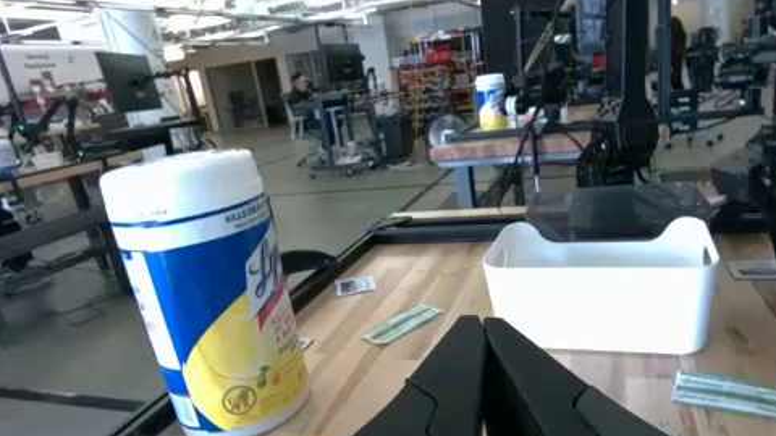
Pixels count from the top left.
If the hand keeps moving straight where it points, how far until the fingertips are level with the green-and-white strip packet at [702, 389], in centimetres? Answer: about 23.0 cm
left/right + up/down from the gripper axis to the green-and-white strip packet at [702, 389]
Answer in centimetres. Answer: right: 18.0 cm, down: 16.9 cm
